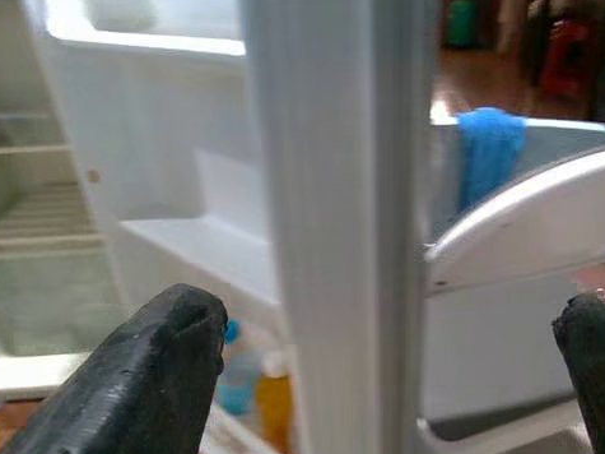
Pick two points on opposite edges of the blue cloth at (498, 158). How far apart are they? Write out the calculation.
Actual size ≈ 8.2 cm
Opposite edges: (464, 159), (518, 158)
Size in the image = √((518 - 464)² + (159 - 158)²) = 54 px
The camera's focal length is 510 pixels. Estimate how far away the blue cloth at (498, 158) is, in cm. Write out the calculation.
Depth = focal length × actual size / size in the image = 510 × 8.2 / 54 = 77.4 cm
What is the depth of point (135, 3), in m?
0.382
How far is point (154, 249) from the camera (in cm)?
60.1
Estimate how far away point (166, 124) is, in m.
0.508
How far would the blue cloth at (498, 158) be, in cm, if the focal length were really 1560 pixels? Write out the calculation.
Depth = focal length × actual size / size in the image = 1560 × 8.2 / 54 = 236.9 cm
